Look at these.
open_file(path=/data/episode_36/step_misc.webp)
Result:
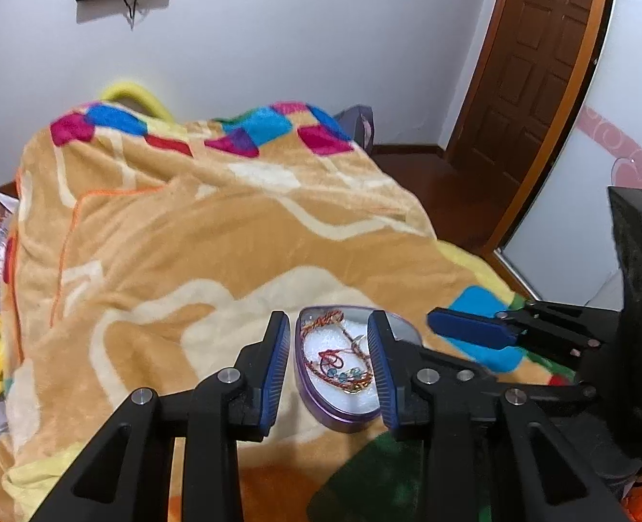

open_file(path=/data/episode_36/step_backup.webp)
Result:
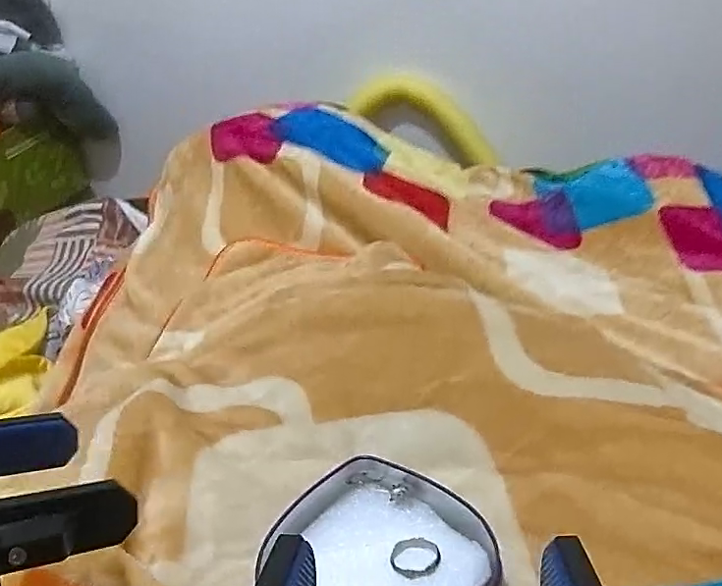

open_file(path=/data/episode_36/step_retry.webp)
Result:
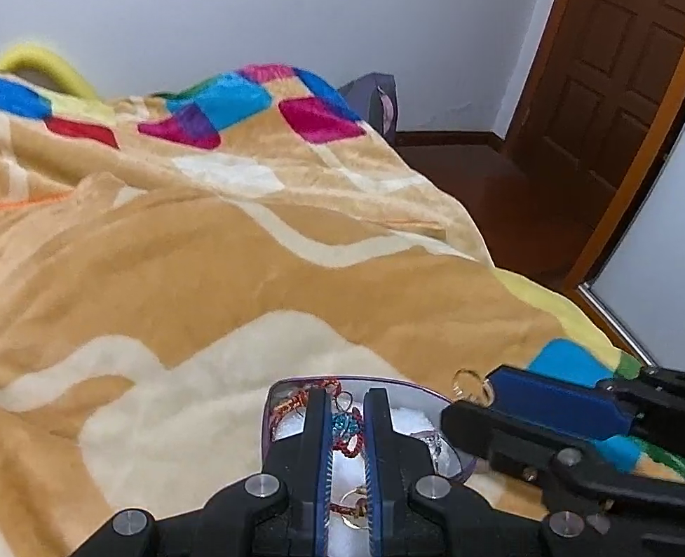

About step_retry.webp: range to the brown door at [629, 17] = 123.6 cm.
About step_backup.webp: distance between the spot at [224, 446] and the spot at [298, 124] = 52.3 cm.
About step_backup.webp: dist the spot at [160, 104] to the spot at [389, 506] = 167.6 cm.
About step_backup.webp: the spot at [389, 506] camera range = 26.8 cm.
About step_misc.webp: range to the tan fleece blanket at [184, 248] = 26.2 cm.
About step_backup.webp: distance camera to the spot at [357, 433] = 33.3 cm.
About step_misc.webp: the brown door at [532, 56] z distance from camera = 109.7 cm.
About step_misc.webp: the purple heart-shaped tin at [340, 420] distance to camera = 17.6 cm.
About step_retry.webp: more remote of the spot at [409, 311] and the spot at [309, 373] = The spot at [409, 311].
